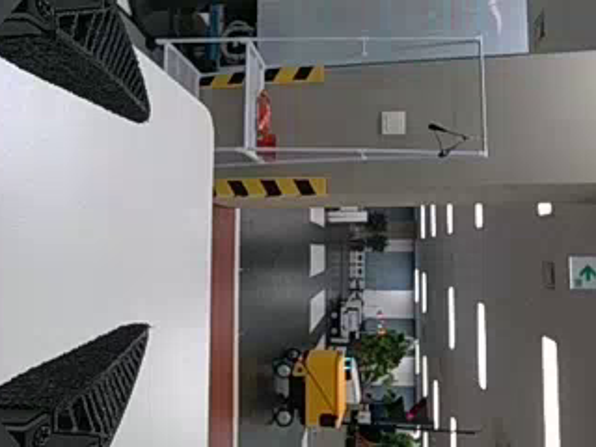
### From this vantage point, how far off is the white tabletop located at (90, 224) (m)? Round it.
About 0.4 m.

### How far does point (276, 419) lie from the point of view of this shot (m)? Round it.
About 4.3 m.

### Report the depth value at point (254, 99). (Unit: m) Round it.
About 2.0 m.

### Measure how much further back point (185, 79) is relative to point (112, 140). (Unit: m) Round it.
About 1.8 m.

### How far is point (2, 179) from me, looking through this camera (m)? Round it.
About 0.3 m.

